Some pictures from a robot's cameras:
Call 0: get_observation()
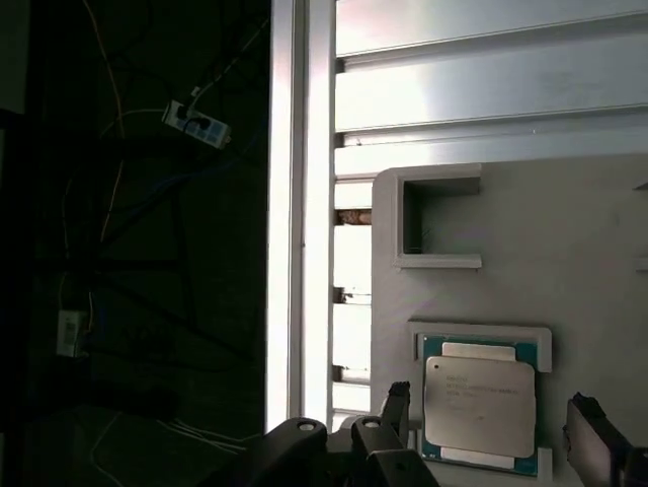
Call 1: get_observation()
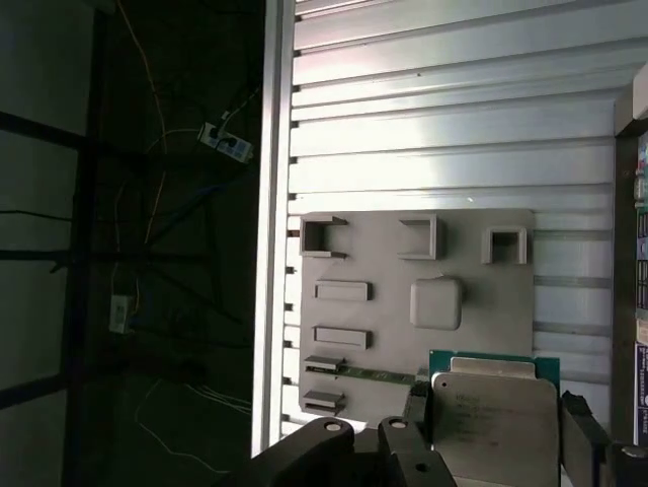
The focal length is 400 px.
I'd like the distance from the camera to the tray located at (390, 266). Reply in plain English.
About 35.0 centimeters.
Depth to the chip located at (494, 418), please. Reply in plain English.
I'd say 15.2 centimeters.
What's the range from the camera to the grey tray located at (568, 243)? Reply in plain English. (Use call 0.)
About 12.8 centimeters from the camera.
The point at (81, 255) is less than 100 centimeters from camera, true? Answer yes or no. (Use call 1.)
no
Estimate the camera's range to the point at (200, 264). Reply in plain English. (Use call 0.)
The point at (200, 264) sits about 99.8 centimeters away.
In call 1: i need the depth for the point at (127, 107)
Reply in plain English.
Roughly 162.7 centimeters.
